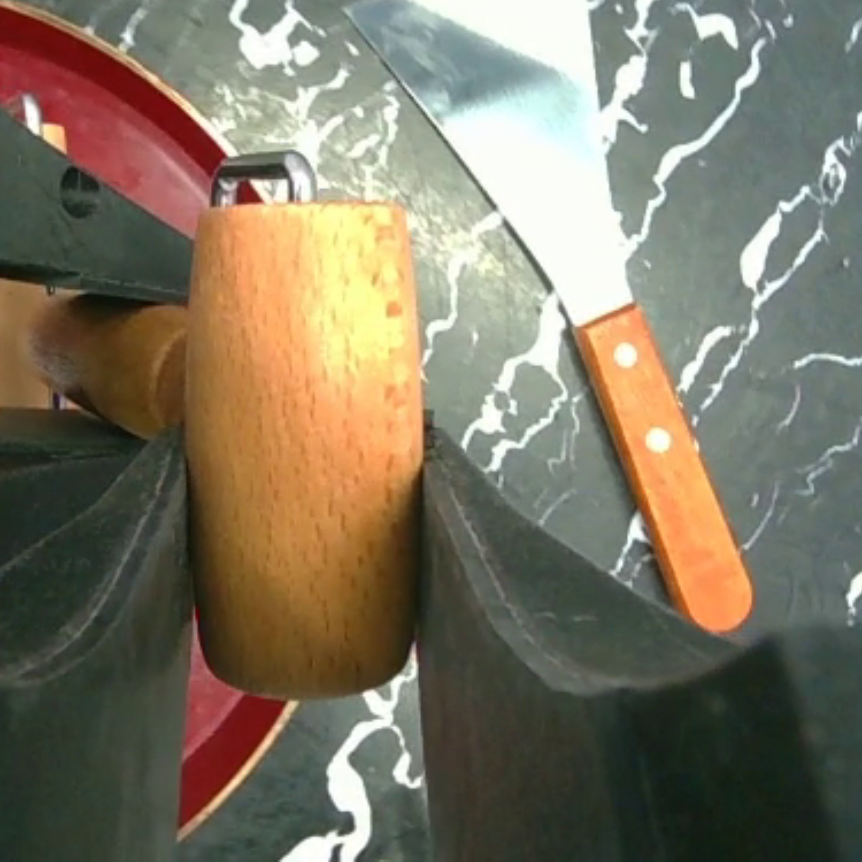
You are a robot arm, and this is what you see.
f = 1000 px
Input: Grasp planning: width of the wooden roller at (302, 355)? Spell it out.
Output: Three centimetres
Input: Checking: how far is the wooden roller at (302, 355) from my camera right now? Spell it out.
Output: Twelve centimetres
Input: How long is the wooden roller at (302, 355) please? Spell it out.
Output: Six centimetres
